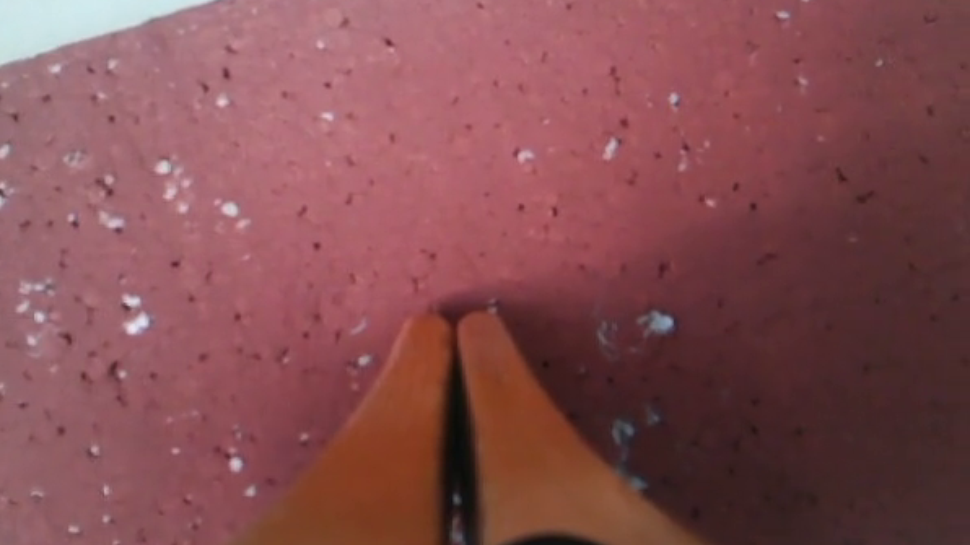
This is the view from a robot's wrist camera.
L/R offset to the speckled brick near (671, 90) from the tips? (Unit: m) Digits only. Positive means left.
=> -0.033
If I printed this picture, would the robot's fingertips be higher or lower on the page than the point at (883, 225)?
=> lower
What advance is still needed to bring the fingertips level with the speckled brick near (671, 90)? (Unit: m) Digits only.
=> 0.020
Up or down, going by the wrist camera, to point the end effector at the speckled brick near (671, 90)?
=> up
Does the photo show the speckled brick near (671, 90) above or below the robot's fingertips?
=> above
